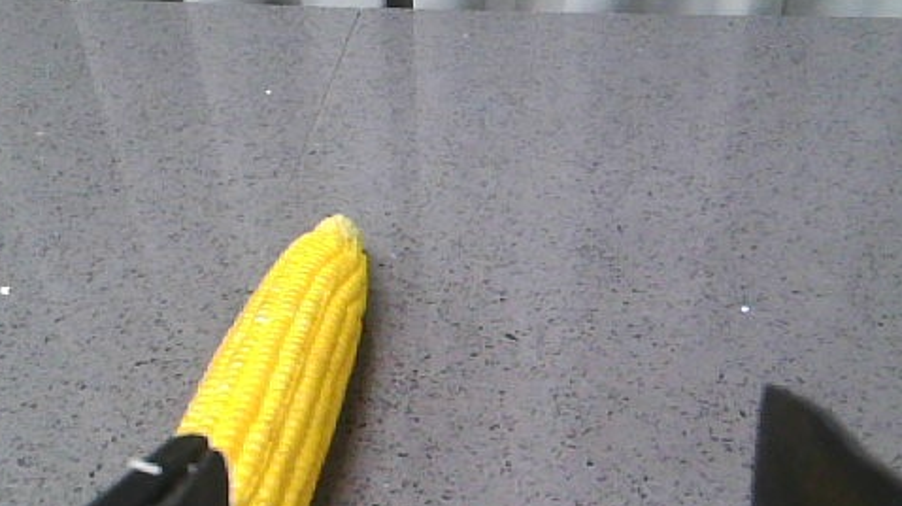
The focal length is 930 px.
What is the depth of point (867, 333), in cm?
40.5
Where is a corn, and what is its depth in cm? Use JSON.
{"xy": [265, 406], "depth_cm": 30.6}
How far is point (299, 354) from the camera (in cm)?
32.8
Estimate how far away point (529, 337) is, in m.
0.403
